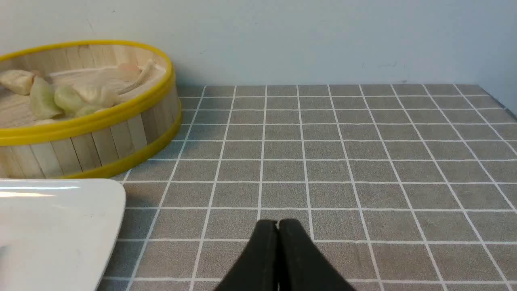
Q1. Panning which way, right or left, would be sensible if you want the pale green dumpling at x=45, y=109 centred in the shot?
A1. left

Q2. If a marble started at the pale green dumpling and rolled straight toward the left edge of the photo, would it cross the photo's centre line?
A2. no

